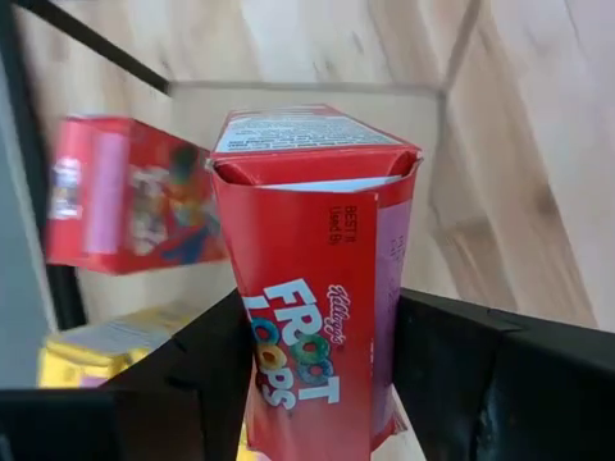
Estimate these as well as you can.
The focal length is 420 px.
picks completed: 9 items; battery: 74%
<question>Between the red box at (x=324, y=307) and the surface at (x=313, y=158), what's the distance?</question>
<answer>roughly 1.1 inches</answer>
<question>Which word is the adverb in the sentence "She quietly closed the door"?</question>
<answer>Quietly</answer>
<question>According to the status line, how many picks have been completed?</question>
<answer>9 items</answer>
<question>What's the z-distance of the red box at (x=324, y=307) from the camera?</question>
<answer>roughly 3.0 inches</answer>
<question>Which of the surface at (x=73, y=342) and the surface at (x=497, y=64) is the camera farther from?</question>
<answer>the surface at (x=497, y=64)</answer>
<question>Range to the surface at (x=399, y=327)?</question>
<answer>roughly 3.5 inches</answer>
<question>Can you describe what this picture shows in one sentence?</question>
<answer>A dark gripper holds a small red Kellogg's Froot Loops box above a light wooden surface, with another red box and a yellow package blurred in the background.</answer>
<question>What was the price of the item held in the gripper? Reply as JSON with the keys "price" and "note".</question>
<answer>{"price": null, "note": "The price can't be told from the photo."}</answer>
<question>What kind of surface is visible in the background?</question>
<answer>Light wood-grain surface</answer>
